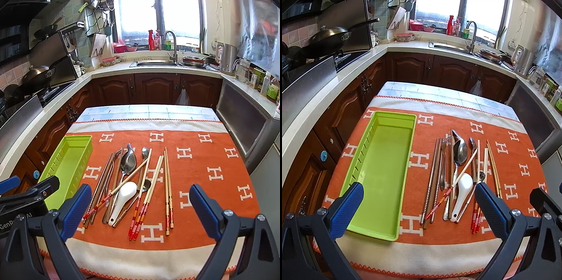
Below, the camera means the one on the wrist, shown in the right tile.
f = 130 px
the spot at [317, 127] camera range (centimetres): 31
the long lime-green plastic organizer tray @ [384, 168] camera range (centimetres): 29
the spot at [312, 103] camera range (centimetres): 28
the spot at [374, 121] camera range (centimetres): 34
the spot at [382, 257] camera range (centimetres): 17
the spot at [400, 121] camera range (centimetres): 36
